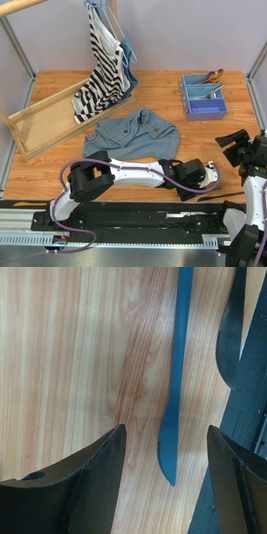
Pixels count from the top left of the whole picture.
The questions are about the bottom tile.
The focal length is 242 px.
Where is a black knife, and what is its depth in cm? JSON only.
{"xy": [230, 339], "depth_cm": 15.2}
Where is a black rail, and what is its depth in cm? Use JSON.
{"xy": [261, 378], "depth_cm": 16.4}
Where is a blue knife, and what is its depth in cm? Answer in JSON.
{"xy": [175, 378], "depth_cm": 15.6}
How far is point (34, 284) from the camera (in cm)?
14.1
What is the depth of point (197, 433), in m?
0.167
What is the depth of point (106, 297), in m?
0.144
